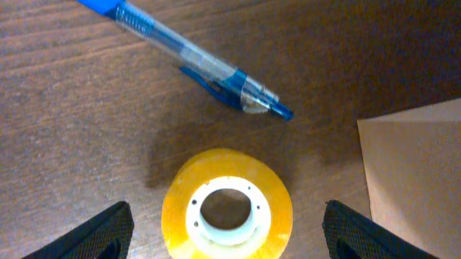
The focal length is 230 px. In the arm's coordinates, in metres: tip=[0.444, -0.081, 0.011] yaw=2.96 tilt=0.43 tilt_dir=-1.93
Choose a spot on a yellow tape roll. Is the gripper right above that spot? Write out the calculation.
Yellow tape roll: pixel (221, 168)
Going straight down, the gripper lands at: (226, 197)
Offset right in the picture ≈ -0.003 m
Offset up in the picture ≈ 0.018 m
Picture right, in the arm's axes = (cos(yaw), sin(yaw)) = (cos(2.96), sin(2.96)) = (-0.984, 0.181)
Picture up, in the arm's axes = (-sin(yaw), cos(yaw)) = (-0.181, -0.984)
Move = offset right · picture right + offset up · picture up = -0.003 · (-0.984, 0.181) + 0.018 · (-0.181, -0.984) = (0.000, -0.018) m
Goal = tip + move = (0.444, -0.081) + (0.000, -0.018) = (0.444, -0.099) m
Length of the move = √(0.000² + (-0.018)²) = 0.018 m
Lined up (within 0.02 m)? 0.018 < 0.02, so yes
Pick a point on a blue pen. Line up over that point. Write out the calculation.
Blue pen: pixel (243, 93)
Going straight down, the gripper lands at: (226, 197)
Offset right in the picture ≈ 0.006 m
Offset up in the picture ≈ 0.050 m
Picture right, in the arm's axes = (cos(yaw), sin(yaw)) = (cos(2.96), sin(2.96)) = (-0.984, 0.181)
Picture up, in the arm's axes = (-sin(yaw), cos(yaw)) = (-0.181, -0.984)
Move = offset right · picture right + offset up · picture up = 0.006 · (-0.984, 0.181) + 0.050 · (-0.181, -0.984) = (-0.015, -0.048) m
Goal = tip + move = (0.444, -0.081) + (-0.015, -0.048) = (0.429, -0.129) m
Length of the move = √((-0.015)² + (-0.048)²) = 0.050 m
Lined up before moving (within 0.02 m)? 0.050 ≥ 0.02, so no
